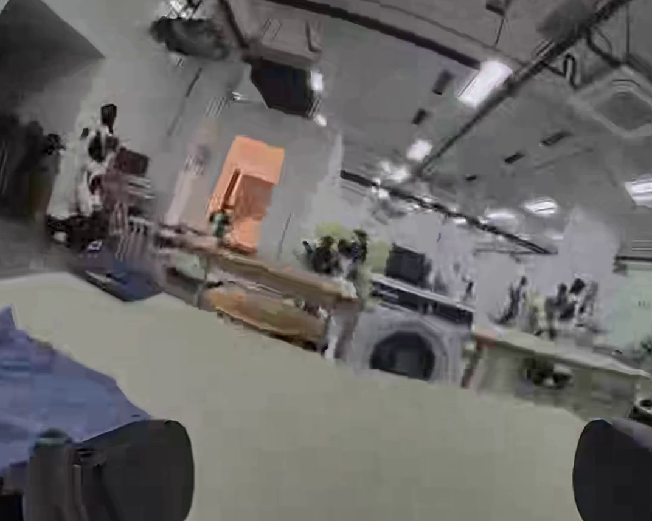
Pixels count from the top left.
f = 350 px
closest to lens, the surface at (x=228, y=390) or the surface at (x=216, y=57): the surface at (x=228, y=390)
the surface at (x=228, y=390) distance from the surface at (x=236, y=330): 42.3 cm
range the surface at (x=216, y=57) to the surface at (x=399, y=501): 655.9 cm
